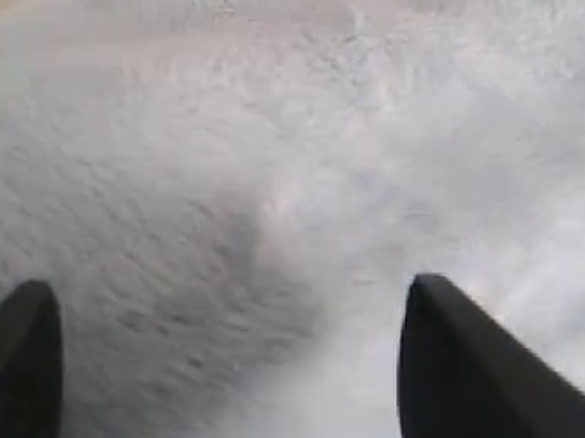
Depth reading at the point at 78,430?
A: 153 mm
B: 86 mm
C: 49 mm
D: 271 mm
A
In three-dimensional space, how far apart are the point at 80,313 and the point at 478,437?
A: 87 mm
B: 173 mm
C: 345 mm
A
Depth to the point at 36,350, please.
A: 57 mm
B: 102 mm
B
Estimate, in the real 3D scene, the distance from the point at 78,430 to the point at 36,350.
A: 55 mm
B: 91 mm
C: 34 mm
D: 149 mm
A
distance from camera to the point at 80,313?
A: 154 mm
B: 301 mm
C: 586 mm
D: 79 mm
A
